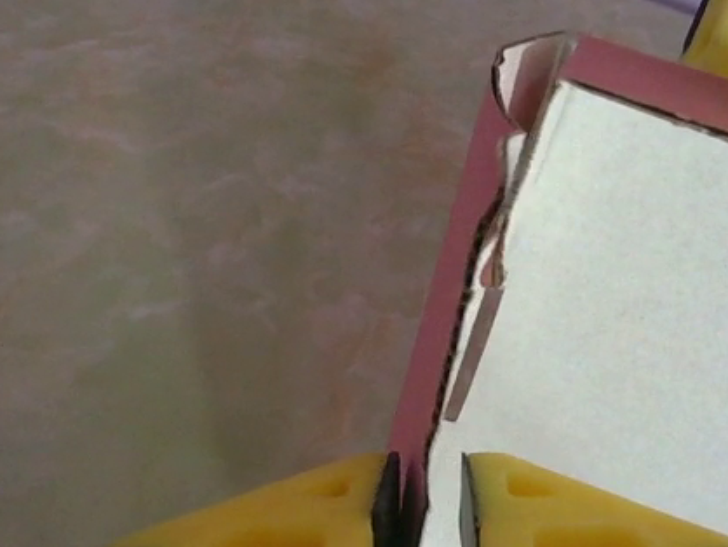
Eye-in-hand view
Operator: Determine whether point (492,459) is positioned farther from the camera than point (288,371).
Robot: no
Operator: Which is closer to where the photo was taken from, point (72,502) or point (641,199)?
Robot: point (641,199)
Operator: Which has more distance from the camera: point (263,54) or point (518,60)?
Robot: point (263,54)
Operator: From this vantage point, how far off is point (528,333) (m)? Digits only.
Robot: 0.10
